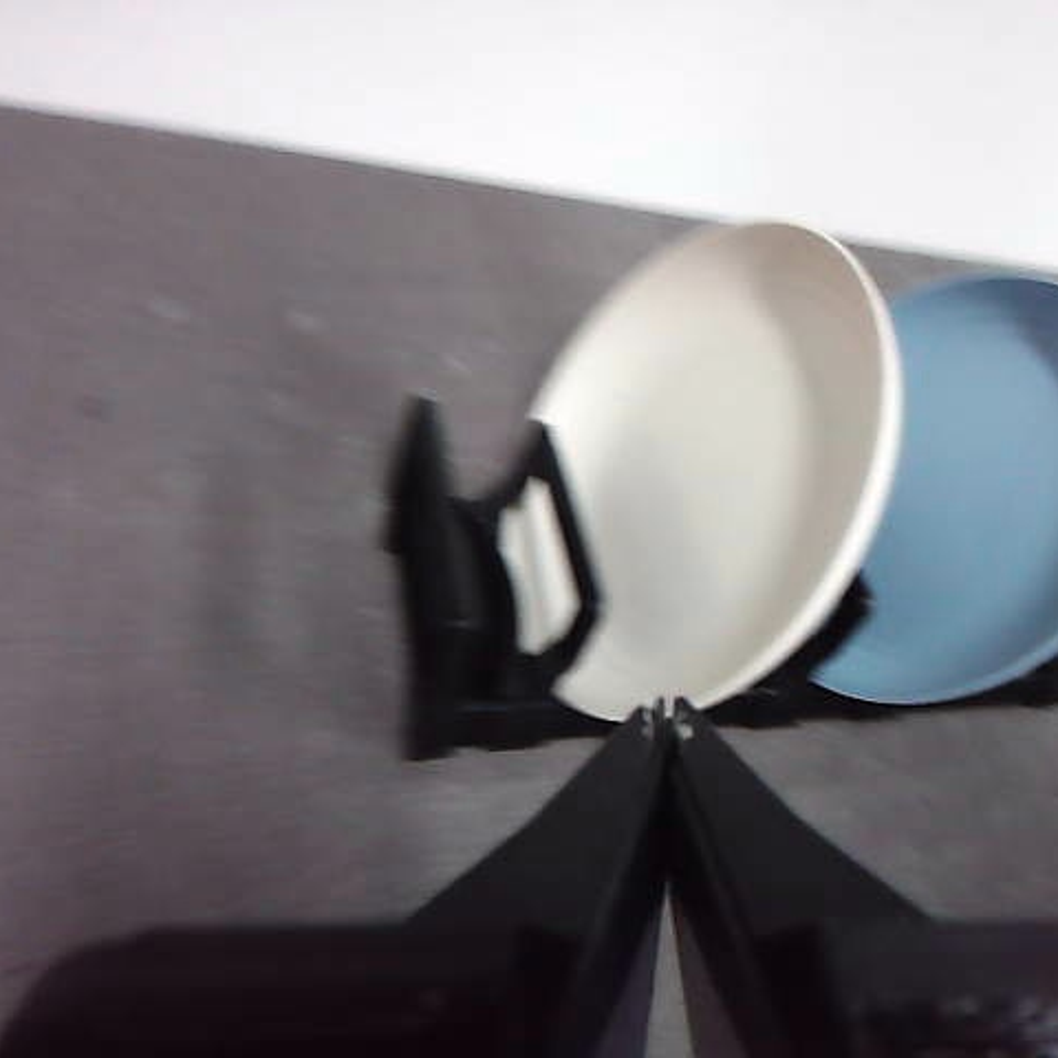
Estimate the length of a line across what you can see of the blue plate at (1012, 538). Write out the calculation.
Physical size ≈ 18.2 cm
Edge pixels: (965, 696), (1054, 282)
Size in pixels = √((1054 − 965)² + (696 − 282)²) = 423 px
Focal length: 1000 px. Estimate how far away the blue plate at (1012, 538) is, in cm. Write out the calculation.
Depth = focal length × physical size ÷ size in pixels = 1000 × 18.2 ÷ 423 = 43.0 cm
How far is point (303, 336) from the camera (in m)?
0.54
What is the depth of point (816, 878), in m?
0.09
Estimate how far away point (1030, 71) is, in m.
0.79
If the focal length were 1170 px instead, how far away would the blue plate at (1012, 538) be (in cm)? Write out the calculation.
Depth = focal length × physical size ÷ size in pixels = 1170 × 18.2 ÷ 423 = 50.3 cm
